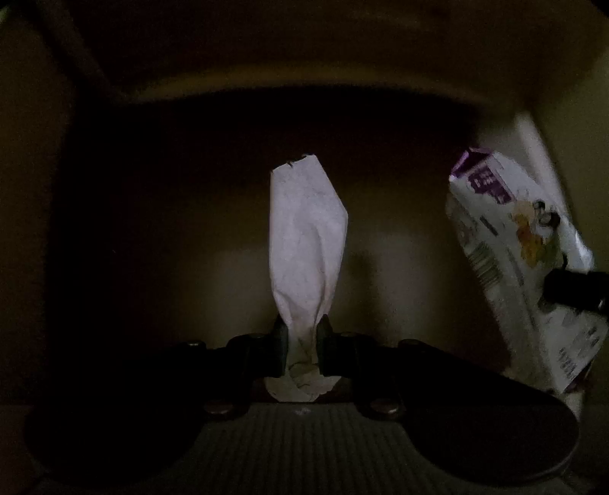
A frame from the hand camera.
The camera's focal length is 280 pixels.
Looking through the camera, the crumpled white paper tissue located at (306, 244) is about 5.3 inches away.
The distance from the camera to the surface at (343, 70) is 7.3 inches.
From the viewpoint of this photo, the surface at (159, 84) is 6.6 inches away.
